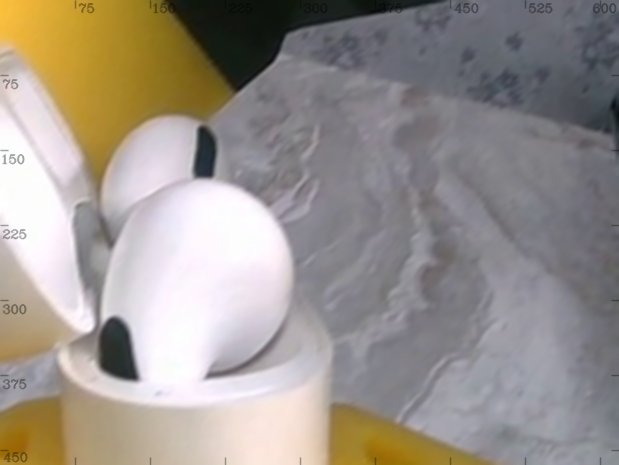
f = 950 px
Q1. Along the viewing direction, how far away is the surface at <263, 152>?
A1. I'd say 21.5 inches.

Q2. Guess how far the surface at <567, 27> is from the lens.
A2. Approximately 26.5 inches.

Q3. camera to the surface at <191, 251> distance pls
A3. It's roughly 2.9 inches from the lens.

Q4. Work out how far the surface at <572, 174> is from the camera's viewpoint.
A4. Looks like 23.2 inches.

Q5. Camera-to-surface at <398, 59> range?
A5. It's 27.8 inches away.

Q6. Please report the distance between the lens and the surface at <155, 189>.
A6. The depth is 3.2 inches.

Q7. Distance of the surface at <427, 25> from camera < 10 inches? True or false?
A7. False

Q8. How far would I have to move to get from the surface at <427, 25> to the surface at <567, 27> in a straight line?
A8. Approximately 3.7 inches.

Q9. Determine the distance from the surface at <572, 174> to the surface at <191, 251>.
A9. Estimated: 21.4 inches.

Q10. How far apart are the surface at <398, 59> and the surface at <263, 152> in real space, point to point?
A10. Somewhere around 8.0 inches.

